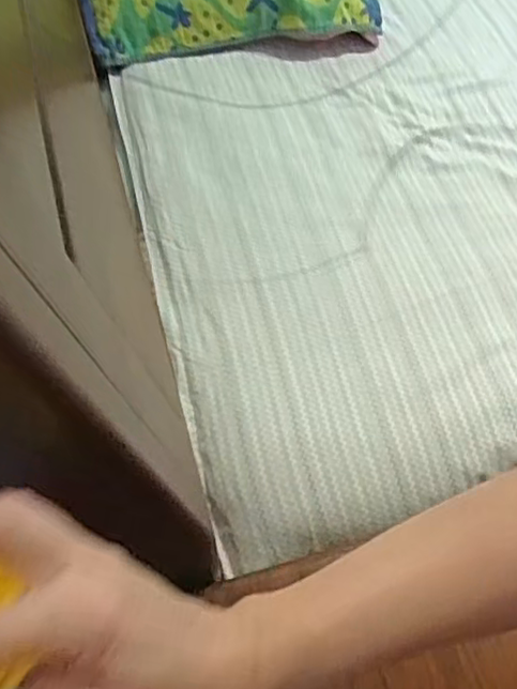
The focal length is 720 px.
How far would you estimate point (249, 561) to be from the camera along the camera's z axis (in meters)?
0.724

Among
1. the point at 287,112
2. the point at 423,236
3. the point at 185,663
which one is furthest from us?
the point at 287,112

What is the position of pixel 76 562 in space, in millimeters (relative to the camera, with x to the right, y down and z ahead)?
(-72, 88, 294)

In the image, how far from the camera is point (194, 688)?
0.281 meters

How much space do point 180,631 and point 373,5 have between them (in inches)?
42.56

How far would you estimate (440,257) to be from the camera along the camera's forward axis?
892mm

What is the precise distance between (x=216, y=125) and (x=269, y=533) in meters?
0.595

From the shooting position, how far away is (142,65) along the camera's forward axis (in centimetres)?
103.3

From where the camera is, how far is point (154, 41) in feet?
3.447

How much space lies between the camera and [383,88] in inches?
41.85

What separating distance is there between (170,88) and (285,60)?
18.0 cm

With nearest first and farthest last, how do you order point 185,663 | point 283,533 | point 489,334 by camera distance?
point 185,663 < point 283,533 < point 489,334

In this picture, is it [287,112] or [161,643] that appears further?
[287,112]

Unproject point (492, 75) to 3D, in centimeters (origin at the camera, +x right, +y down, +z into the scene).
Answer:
(36.3, -41.4, 109.3)

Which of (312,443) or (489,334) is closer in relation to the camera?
(312,443)

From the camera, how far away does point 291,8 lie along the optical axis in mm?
1070

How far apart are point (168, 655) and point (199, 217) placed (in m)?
0.692

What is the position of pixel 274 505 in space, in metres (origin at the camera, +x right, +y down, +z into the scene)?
(0.018, 0.164, 0.725)

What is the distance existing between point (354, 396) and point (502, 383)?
17.0 cm

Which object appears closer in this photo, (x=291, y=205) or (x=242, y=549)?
(x=242, y=549)

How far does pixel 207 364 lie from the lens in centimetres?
79.3

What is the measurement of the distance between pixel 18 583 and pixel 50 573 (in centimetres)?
1.1

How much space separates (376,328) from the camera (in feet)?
2.705
